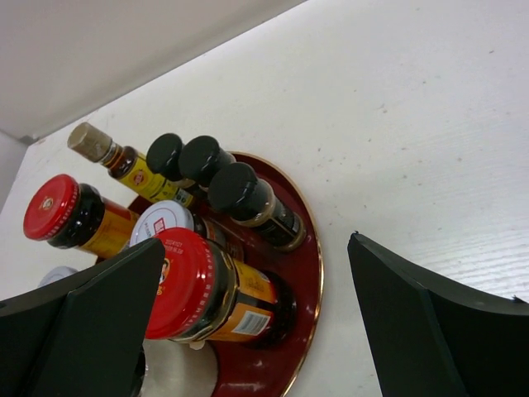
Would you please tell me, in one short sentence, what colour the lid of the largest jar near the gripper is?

The lid of that jar is red.

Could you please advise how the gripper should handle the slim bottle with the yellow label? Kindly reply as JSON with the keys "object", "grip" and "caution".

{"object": "slim bottle with yellow label", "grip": "close gently around the body and lift it straight up", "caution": "avoid knocking the neighbouring jars"}

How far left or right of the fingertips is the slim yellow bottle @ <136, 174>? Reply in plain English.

I need to move sideways to line up with the slim yellow bottle @ <136, 174>, and the move is 0.122 m left.

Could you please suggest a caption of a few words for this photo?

Jars and bottles gathered on a round tray

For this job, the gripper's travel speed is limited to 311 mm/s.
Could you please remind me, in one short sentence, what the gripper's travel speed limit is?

The gripper's travel speed limit is 311 mm/s.

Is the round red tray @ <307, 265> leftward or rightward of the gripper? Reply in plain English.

To line up with the round red tray @ <307, 265>, the gripper must shift right.

